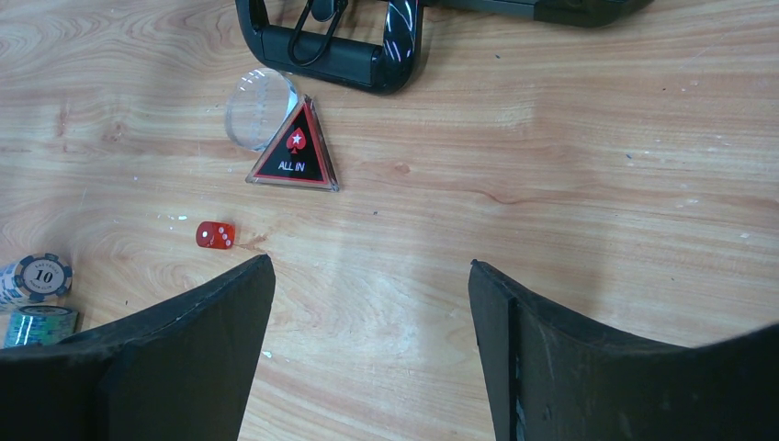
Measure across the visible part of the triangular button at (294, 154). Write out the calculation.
Physical span: about 5.5 cm
Edges: (292, 186), (300, 102)
Apparent span = sqrt((300 - 292)^2 + (186 - 102)^2) = 84 px
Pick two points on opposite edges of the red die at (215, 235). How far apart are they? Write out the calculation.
Physical span: about 2.3 cm
Edges: (197, 233), (233, 237)
Apparent span = sqrt((233 - 197)^2 + (237 - 233)^2) = 36 px
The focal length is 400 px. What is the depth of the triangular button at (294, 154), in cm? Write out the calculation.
Distance from the camera = focal length * physical span / apparent span = 400 * 5.5 / 84 = 26.2 cm
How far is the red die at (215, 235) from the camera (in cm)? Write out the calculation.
Distance from the camera = focal length * physical span / apparent span = 400 * 2.3 / 36 = 25.6 cm
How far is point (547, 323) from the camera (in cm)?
8.3
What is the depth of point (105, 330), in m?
0.080
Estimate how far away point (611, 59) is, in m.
0.190
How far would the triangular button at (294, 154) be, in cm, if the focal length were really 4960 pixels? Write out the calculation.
Distance from the camera = focal length * physical span / apparent span = 4960 * 5.5 / 84 = 324.8 cm
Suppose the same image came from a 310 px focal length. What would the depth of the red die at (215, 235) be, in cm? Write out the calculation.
Distance from the camera = focal length * physical span / apparent span = 310 * 2.3 / 36 = 19.8 cm
